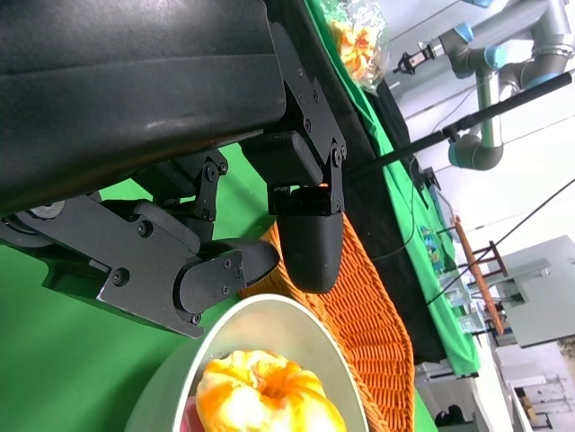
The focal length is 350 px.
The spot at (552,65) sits 1278 mm from the camera.
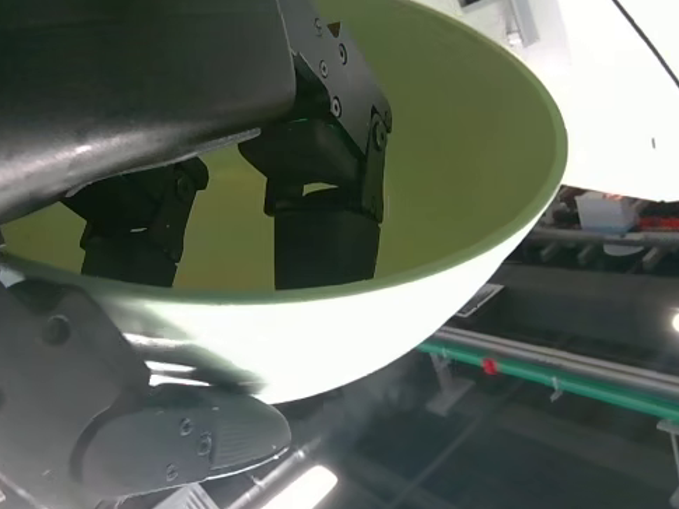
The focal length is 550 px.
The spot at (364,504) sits 3649 mm from the camera.
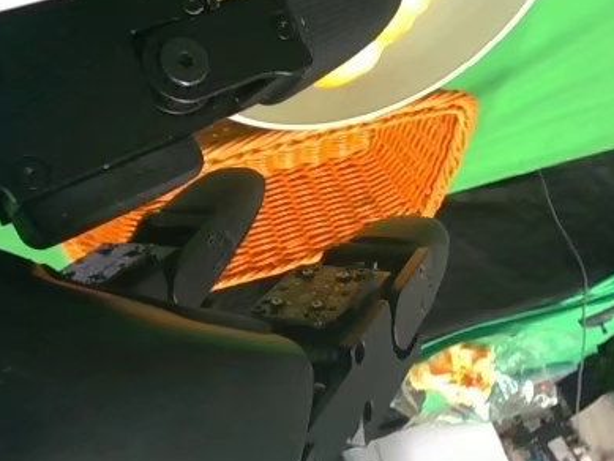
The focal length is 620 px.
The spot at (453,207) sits 1015 mm from the camera.
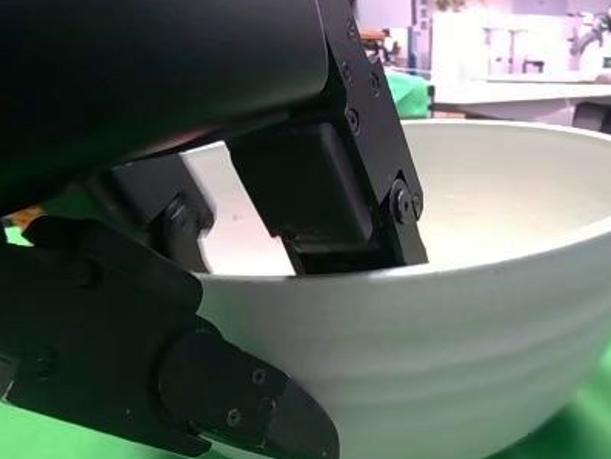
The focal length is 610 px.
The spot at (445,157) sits 334 mm from the camera.
